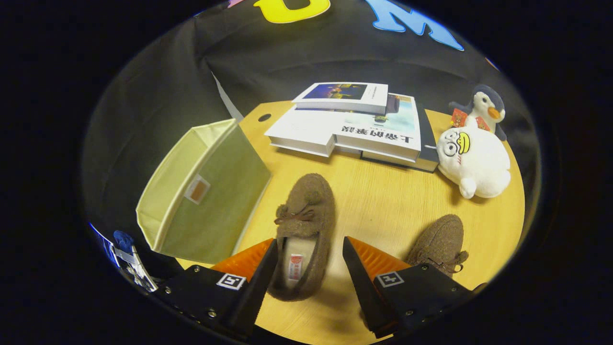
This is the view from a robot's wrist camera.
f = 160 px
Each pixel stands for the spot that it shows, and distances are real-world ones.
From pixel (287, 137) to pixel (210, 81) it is 86 centimetres.
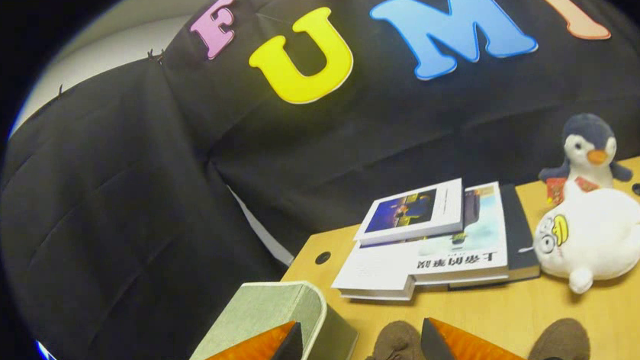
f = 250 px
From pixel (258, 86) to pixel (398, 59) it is 46 centimetres.
